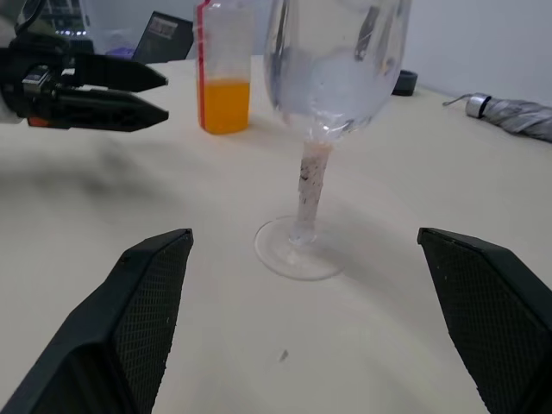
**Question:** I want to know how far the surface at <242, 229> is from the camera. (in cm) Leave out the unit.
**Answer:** 25.6

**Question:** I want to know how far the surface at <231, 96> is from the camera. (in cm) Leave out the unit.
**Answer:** 39.5

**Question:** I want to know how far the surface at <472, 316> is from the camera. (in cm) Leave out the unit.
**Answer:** 7.7

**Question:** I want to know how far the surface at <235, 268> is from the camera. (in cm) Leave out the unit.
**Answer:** 22.0

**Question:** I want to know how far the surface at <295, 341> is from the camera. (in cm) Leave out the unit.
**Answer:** 17.6

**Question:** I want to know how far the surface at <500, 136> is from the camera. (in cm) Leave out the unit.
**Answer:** 48.1

